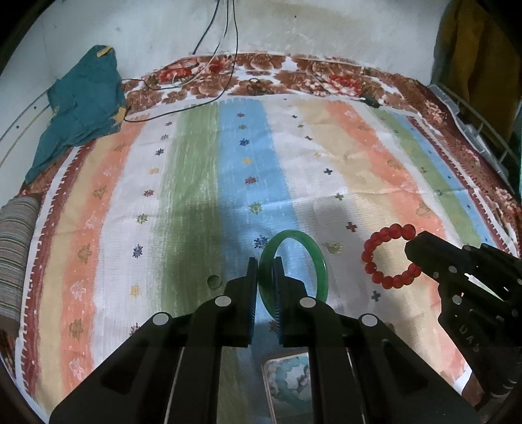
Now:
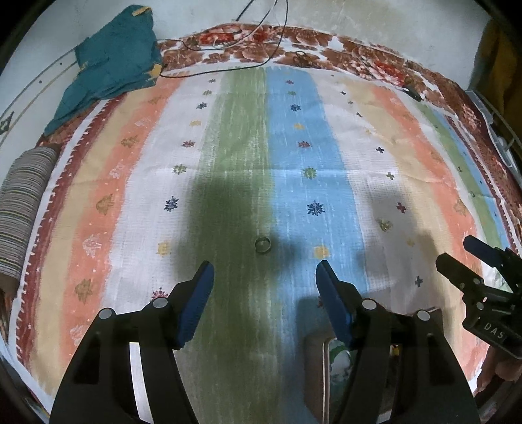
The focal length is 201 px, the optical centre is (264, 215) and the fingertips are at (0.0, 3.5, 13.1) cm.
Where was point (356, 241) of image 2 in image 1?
[303, 268]
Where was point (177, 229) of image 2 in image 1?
[144, 274]
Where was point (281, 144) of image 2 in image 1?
[229, 183]
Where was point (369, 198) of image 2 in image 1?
[316, 224]
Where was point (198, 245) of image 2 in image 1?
[161, 286]
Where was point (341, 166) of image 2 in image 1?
[286, 196]
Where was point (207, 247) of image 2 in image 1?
[169, 288]
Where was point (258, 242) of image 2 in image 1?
[210, 279]
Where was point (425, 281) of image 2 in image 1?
[384, 295]
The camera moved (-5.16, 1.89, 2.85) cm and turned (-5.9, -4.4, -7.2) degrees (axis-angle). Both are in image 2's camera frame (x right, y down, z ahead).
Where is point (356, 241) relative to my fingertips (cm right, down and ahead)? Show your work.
In image 1: (303, 268)
Lens distortion: too large to triangulate
Depth: about 23.3 cm
Right of the camera: about 11.6 cm
Down from the camera: about 3.3 cm
Offset = (right, down, depth) - fingertips = (11.6, 3.3, 23.3) - (0.0, 3.5, 13.1) = (11.6, -0.2, 10.2) cm
Between the fingers? no
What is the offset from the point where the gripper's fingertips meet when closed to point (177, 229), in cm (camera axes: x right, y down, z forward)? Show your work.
In image 1: (144, 274)
Lens distortion: too large to triangulate
Depth: about 22.5 cm
Right of the camera: about -10.4 cm
Down from the camera: about 1.7 cm
Offset = (right, down, depth) - fingertips = (-10.4, 1.7, 22.5) - (0.0, 3.5, 13.1) = (-10.4, -1.8, 9.4) cm
Between the fingers? no
